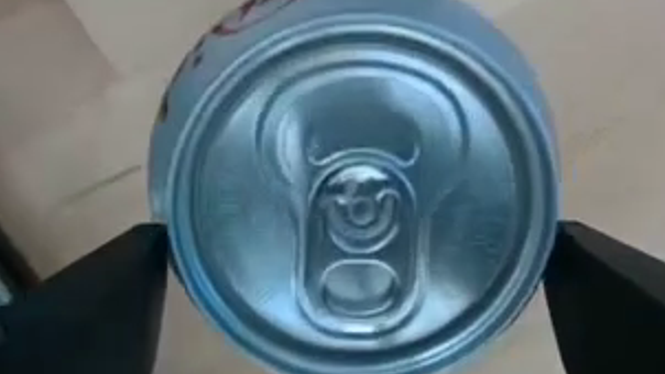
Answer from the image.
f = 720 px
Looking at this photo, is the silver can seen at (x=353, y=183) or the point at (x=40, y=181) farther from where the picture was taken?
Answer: the point at (x=40, y=181)
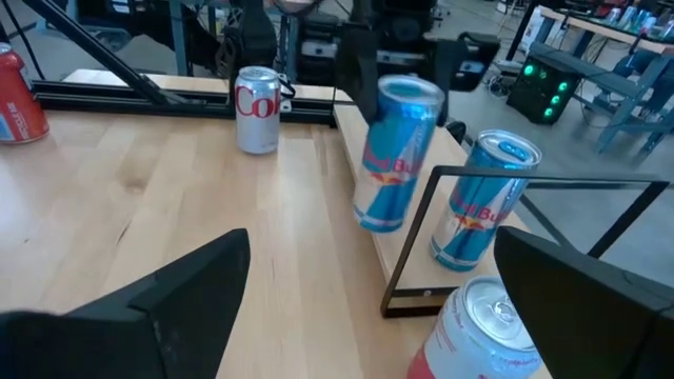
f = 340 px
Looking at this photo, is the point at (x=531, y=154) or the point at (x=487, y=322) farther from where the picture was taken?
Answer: the point at (x=531, y=154)
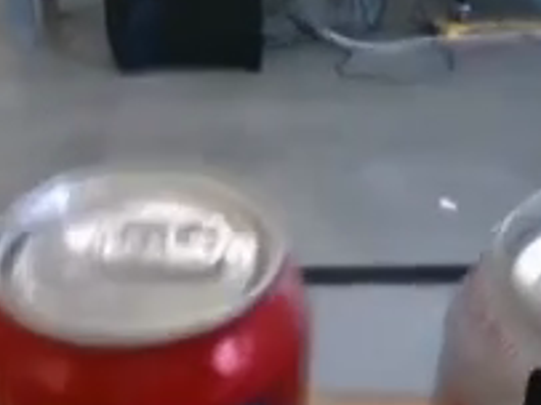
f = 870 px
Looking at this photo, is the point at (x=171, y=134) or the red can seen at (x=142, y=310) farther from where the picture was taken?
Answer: the point at (x=171, y=134)
